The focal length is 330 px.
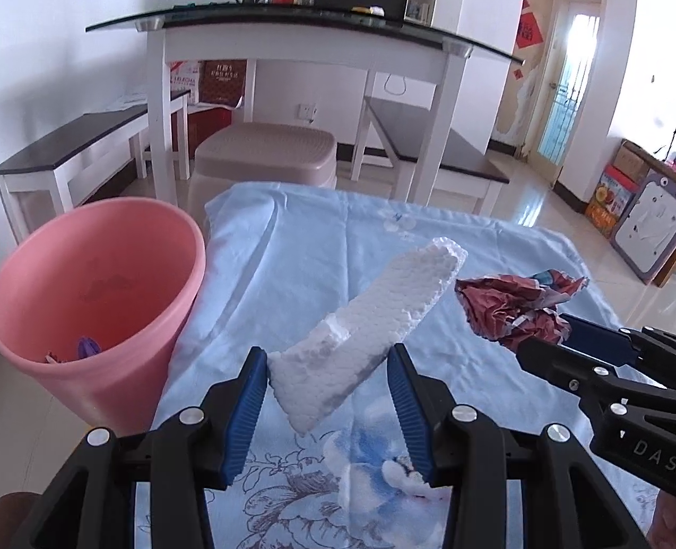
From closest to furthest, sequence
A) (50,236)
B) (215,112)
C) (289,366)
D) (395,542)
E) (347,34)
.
(289,366) → (395,542) → (50,236) → (347,34) → (215,112)

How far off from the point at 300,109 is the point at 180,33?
131.3 cm

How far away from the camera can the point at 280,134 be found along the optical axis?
2.213ft

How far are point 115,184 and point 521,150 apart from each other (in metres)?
3.54

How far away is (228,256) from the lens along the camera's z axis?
0.30 m

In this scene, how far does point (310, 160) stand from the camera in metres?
0.58

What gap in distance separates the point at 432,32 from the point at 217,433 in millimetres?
535

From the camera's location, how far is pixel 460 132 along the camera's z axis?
1.77 metres

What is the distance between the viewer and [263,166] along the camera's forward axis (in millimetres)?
546

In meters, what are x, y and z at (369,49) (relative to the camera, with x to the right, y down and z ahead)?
(0.062, -0.426, 0.512)

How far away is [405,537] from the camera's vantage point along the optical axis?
0.14 m

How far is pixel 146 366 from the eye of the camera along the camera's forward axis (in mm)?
200

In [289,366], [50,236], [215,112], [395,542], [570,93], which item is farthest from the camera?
[570,93]

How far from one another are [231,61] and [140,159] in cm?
68.3

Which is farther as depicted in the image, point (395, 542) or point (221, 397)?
point (395, 542)

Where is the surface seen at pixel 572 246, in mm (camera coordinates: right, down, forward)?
(387, -45, 437)

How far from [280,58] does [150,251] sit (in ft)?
1.46

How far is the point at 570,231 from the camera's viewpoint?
5.978 feet

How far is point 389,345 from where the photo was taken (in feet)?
0.40

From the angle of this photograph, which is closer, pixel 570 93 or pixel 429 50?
pixel 429 50

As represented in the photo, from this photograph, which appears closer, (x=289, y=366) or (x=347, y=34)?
(x=289, y=366)

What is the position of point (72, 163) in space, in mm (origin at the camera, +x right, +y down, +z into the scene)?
(-672, -281, 591)

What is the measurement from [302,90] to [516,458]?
6.208 feet
